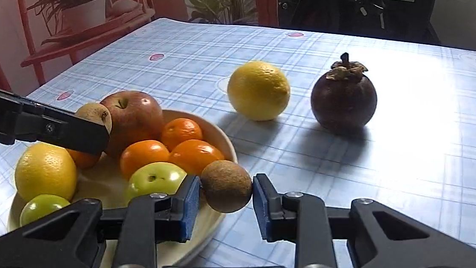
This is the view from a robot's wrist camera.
Estimate the distance between the camera and the mangosteen at 343,97. Tell me briefly.

Depth: 0.238 m.

0.03 m of clearance, enough for the lemon at 258,88? Yes or no?

no

Tell me which of the red apple at 135,111 and the green fruit at 43,205 sits nearer to the lens. Tell me briefly.

The green fruit.

how far away is the fruit bowl at 102,182 from the camera in this shot
Tell me briefly.

Approximately 0.258 m.

